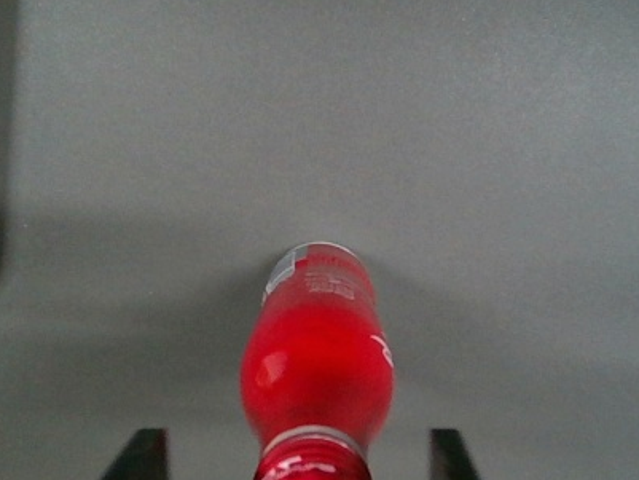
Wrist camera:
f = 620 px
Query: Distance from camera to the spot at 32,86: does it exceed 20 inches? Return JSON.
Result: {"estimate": false}
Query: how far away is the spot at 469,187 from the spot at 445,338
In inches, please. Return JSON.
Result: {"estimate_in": 3}
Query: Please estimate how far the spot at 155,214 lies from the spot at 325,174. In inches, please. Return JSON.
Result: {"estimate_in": 3}
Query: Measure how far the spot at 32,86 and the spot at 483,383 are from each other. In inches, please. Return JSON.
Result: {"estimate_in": 11}
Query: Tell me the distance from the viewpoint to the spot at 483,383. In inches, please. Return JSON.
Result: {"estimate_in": 13}
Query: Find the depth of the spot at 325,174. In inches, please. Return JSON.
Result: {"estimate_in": 12}
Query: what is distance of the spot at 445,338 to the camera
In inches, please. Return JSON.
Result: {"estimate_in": 12}
